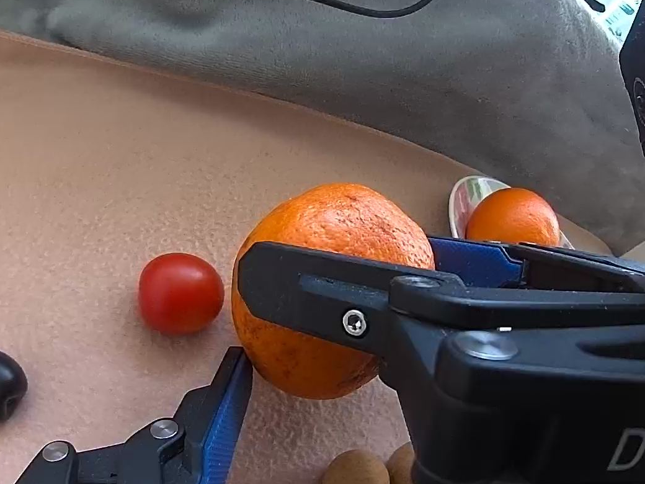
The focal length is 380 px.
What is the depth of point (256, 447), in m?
0.126
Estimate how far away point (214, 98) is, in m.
0.214
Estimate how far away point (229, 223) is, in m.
0.176
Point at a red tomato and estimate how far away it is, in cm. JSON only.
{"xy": [181, 293], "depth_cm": 12.5}
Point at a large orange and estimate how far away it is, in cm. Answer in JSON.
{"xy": [343, 219], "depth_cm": 10.3}
